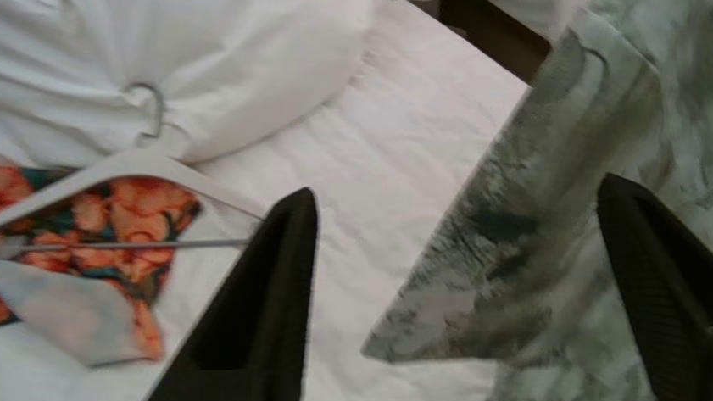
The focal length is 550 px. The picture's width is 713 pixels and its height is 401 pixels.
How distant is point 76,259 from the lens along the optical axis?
71.8 cm

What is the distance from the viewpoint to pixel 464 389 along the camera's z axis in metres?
0.597

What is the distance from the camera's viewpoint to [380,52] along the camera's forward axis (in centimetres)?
106.0

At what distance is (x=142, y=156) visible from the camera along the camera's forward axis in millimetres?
785

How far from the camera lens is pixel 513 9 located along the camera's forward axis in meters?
1.647

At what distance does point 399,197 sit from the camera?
2.625 feet

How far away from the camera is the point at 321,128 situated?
0.924 meters

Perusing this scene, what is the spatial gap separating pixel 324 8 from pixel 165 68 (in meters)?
0.257

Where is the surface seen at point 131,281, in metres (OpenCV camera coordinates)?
(-0.276, 0.102, 0.706)

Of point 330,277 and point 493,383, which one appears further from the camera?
point 330,277

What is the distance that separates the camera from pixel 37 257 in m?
0.733

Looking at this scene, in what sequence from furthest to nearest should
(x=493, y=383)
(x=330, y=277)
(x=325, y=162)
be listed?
(x=325, y=162)
(x=330, y=277)
(x=493, y=383)

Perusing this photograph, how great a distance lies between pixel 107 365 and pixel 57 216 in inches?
9.24

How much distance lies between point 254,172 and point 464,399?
46.5 centimetres

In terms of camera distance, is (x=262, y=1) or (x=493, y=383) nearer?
(x=493, y=383)

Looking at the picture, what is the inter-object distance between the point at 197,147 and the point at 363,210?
0.836 feet

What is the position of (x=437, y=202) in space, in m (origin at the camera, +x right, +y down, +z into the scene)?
(0.118, 0.003, 0.790)
